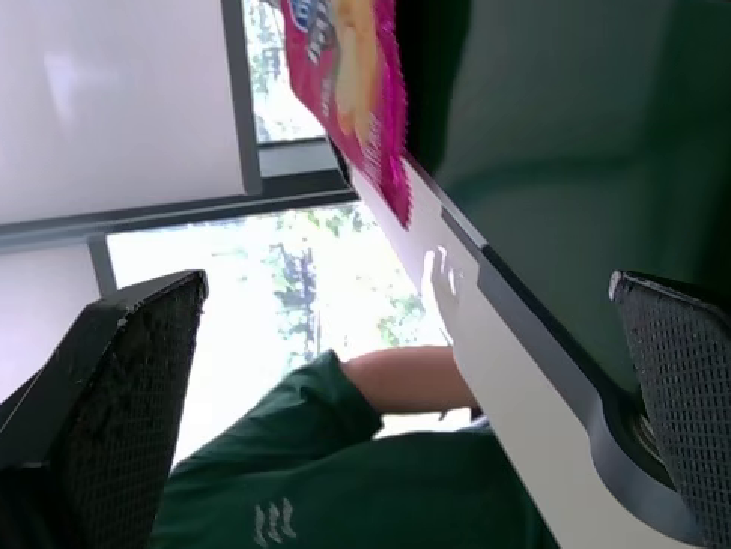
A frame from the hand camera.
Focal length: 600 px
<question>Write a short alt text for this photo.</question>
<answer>Tilted gripper view of a snack packet by windows</answer>
<question>Judging by depth only, is the bag at (340,33) nearer to the viewer than point (238,447)? Write 1 for yes and 0 for no.</question>
<answer>1</answer>
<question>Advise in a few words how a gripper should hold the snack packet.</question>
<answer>Grip gently to avoid crushing the contents</answer>
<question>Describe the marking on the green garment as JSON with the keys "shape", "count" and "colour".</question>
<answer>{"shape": "wavy lines", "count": 3, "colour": "light grey"}</answer>
<question>Tell me the distance between the camera and point (50,197). Give it in cm.</question>
<answer>84.1 cm</answer>
